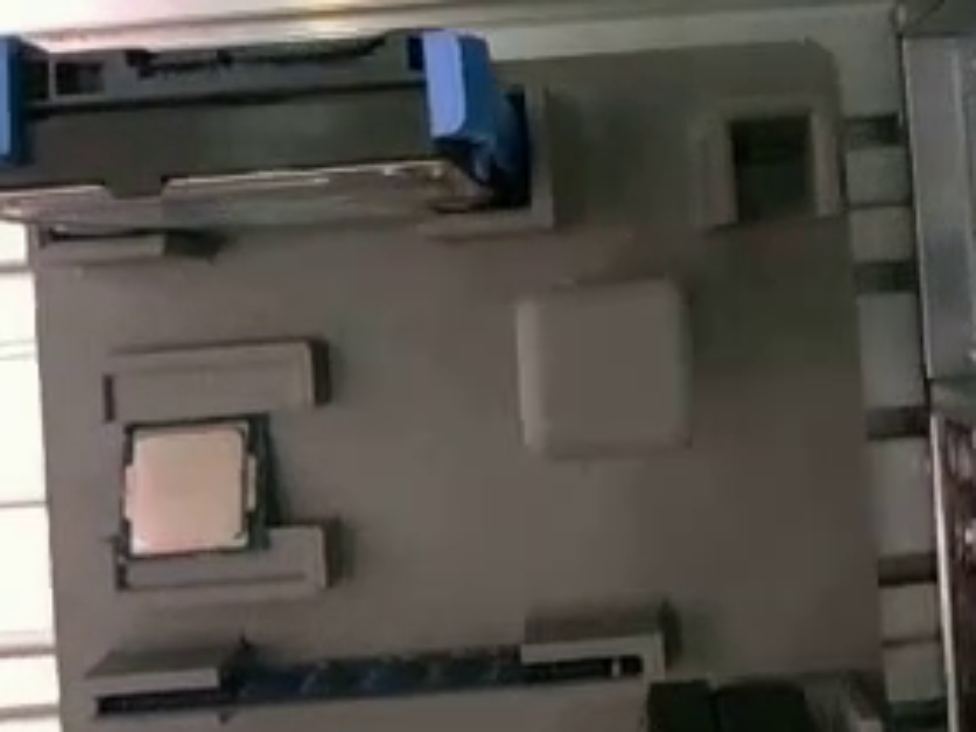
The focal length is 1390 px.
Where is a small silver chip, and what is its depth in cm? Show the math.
Pixel: (190, 478)
Edges: (124, 490), (253, 490)
Size in the image = 253 − 124 = 129 px
Actual size ≈ 3.4 cm
Depth = focal length × actual size ÷ size in the image = 1390 × 3.4 ÷ 129 = 36.6 cm
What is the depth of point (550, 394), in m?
0.232
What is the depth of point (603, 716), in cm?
36.4
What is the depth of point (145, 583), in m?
0.357
